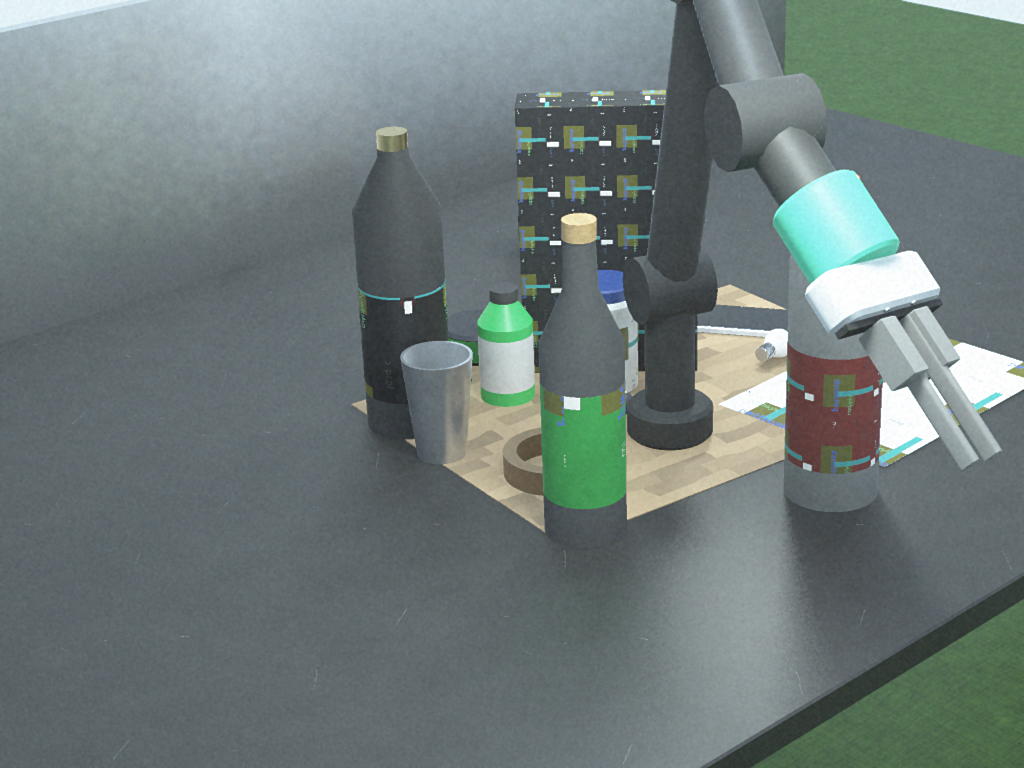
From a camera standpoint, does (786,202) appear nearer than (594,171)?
Yes

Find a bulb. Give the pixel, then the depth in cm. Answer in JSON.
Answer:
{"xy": [773, 345], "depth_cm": 206.8}

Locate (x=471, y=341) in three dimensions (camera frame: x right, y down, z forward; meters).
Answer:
(-0.044, -0.046, 2.085)

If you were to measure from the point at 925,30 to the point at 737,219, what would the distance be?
4.580 metres

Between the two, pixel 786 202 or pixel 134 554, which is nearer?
pixel 786 202

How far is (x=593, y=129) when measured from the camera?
1959 millimetres

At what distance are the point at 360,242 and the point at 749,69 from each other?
52.3 cm

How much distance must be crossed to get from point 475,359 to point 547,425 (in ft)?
1.337

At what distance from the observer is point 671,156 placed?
5.757 feet

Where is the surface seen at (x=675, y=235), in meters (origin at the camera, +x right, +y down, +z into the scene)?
(0.154, -0.140, 1.802)

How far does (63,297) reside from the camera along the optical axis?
2.246 meters

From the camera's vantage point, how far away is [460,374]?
1.849m

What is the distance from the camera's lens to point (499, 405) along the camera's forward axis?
200.5 centimetres

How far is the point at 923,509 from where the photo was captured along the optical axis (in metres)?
1.774

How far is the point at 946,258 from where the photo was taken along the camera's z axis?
234.3cm

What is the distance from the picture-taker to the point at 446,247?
2.440m

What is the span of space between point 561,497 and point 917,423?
0.429 meters

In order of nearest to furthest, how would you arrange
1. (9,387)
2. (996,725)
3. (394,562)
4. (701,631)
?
(701,631) → (394,562) → (9,387) → (996,725)
